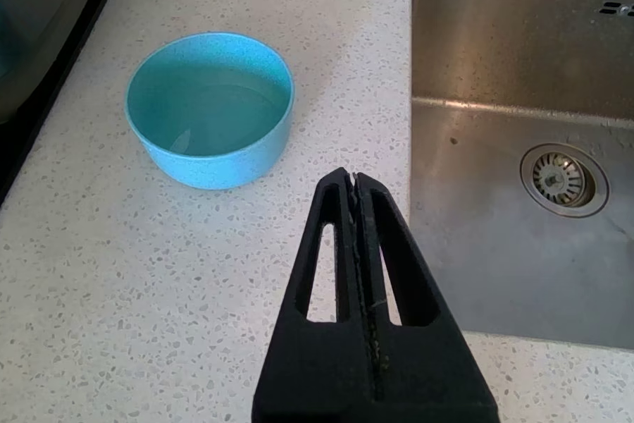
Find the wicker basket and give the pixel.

I can't spot any wicker basket.

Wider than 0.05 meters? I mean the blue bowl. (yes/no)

yes

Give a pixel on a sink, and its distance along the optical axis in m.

(568, 163), 0.497 meters

